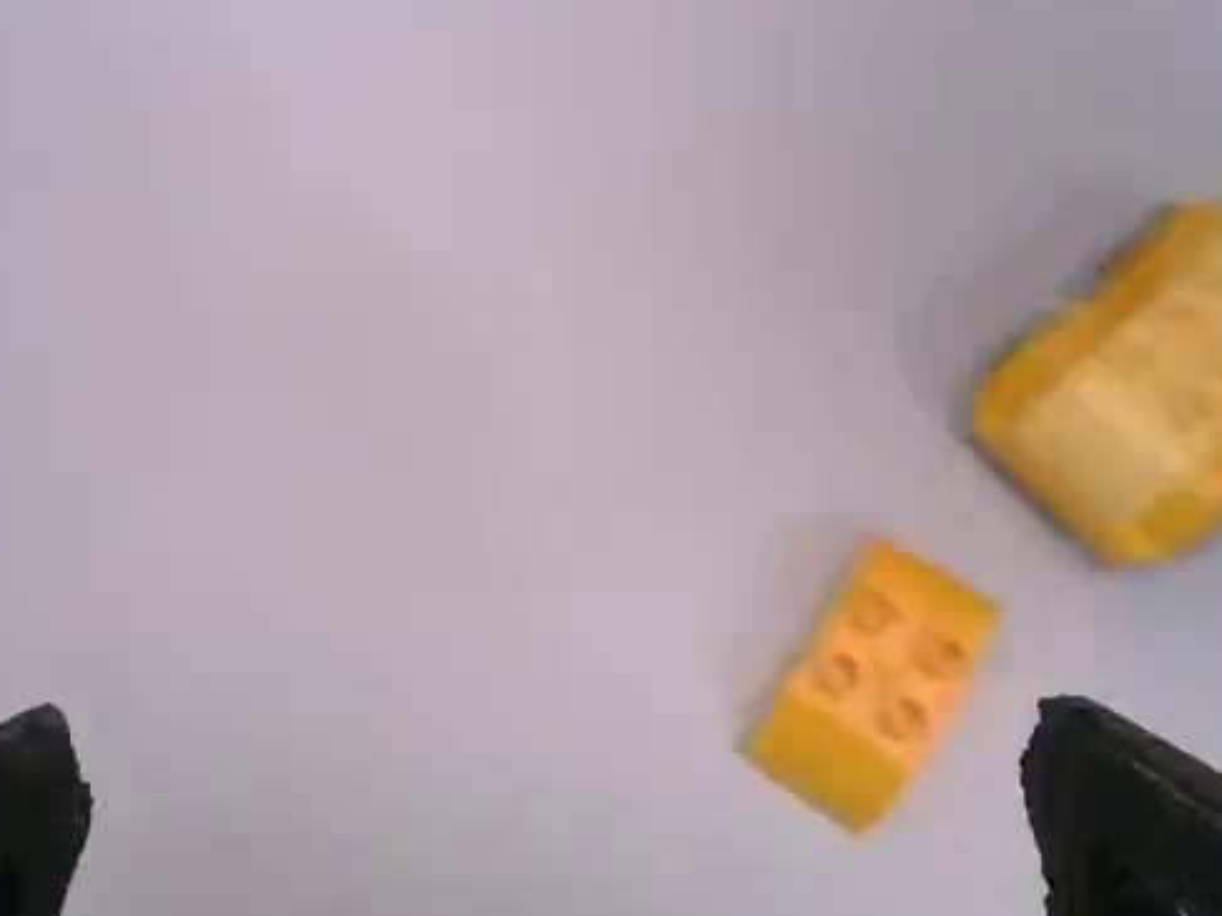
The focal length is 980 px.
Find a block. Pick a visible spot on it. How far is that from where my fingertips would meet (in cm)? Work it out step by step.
Where the fingertips would meet: at (558, 756), depth: about 9.5 cm
Block: at (859, 716), depth: about 20.7 cm
Ahead = object depth - fingertip depth = 20.7 - 9.5 = 11.2 cm
Right of the fingertips: about 6.4 cm
Down from the fingertips: about 3.2 cm
Straight-line distance = sqrt(ahead^2 + right^2 + down^2) = sqrt(11.2^2 + 6.4^2 + 3.2^2) = 13.3 cm
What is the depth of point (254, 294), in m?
0.287
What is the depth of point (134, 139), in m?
0.314
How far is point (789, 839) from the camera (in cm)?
21.8
